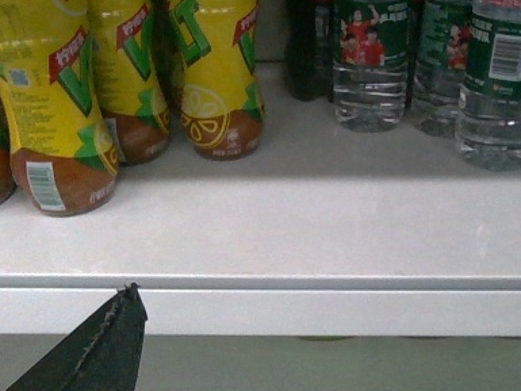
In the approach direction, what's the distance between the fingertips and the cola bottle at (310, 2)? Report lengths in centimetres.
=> 42 cm
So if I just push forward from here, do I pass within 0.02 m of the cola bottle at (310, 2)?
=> no
